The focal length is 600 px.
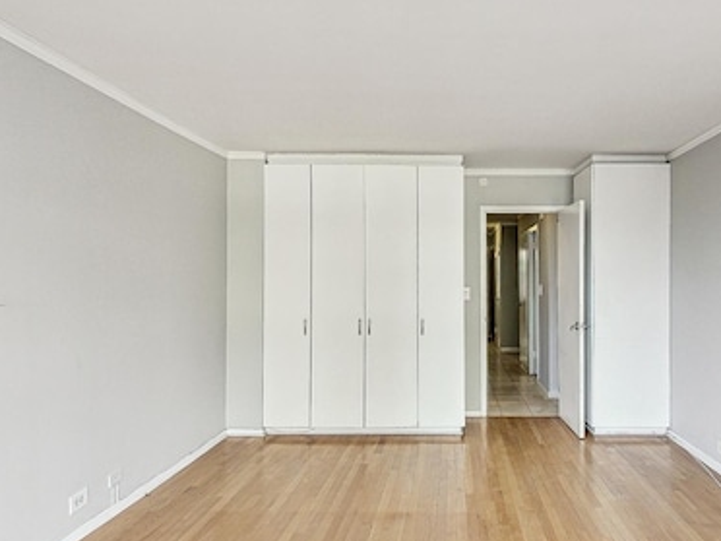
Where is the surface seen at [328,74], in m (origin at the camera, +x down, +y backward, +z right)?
(-1.05, -3.42, -0.15)

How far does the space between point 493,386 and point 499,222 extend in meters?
3.52

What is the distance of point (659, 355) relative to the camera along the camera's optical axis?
4927mm

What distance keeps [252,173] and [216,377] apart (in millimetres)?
1781

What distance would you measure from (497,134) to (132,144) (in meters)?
2.47

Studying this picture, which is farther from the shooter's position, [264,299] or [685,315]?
[264,299]

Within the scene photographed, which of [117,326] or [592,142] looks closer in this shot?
[117,326]

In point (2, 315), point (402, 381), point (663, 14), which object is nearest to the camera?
point (663, 14)

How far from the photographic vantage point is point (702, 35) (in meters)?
2.67

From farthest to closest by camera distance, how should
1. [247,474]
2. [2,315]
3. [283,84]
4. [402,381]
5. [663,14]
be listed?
[402,381]
[247,474]
[283,84]
[2,315]
[663,14]

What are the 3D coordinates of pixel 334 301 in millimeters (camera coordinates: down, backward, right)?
(281, -5358, -204)

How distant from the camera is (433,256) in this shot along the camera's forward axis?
5289 millimetres

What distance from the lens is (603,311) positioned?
503cm

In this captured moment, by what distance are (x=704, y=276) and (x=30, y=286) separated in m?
4.30

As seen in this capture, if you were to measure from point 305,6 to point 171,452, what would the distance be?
125 inches

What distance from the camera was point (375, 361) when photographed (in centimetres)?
530

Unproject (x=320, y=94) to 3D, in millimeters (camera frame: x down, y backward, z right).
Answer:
(-1042, -3769, -211)

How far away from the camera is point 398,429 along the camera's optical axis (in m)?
5.29

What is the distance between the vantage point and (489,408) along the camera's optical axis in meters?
6.44

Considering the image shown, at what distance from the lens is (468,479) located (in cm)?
405

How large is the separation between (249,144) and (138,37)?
7.12 ft

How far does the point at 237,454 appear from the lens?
16.1 ft

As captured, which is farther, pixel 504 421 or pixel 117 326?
pixel 504 421
